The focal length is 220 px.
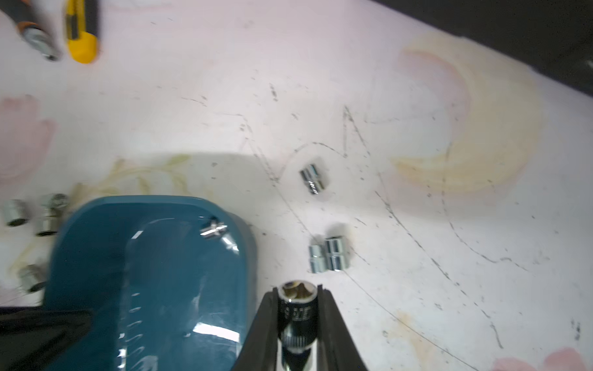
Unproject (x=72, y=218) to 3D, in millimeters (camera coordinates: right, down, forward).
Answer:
(-185, 25, 179)

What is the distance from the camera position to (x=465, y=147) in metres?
0.209

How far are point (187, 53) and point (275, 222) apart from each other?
0.216 meters

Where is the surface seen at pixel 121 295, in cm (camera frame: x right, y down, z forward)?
(-18.4, 10.7, 23.1)

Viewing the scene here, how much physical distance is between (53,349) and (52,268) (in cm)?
5.5

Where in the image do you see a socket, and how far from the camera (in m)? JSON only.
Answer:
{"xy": [297, 321], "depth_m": 0.077}

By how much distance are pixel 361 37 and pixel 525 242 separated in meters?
0.237

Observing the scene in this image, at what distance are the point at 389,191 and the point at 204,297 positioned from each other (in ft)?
0.673

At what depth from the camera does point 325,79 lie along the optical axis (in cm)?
23.4

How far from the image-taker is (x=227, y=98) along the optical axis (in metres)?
0.245

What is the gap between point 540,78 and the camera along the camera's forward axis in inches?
8.14

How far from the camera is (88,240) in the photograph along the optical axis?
0.194 metres

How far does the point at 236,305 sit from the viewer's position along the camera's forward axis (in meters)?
0.215

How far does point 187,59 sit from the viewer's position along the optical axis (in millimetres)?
258

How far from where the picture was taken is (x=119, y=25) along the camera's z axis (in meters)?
0.276

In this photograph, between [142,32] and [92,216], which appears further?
[142,32]

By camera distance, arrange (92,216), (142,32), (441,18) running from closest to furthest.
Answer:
(92,216) → (441,18) → (142,32)

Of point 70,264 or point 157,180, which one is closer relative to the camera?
point 70,264
